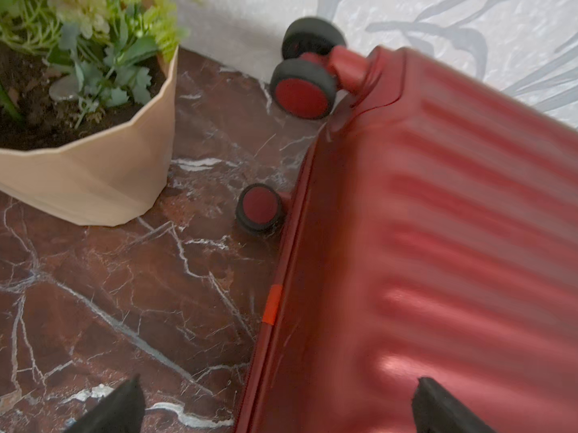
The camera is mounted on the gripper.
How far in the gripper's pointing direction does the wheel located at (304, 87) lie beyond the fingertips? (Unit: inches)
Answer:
Around 6.3 inches to go.
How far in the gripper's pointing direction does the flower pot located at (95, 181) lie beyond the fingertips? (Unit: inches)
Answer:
Around 5.7 inches to go.
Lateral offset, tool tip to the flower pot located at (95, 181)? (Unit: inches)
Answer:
5.6 inches left, approximately.
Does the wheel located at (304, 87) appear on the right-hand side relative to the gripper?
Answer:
yes
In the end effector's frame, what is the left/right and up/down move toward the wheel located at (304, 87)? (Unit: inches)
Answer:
It's 0.8 inches right and 3.6 inches up.
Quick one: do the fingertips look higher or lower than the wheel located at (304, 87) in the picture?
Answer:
The fingertips are lower in the picture.
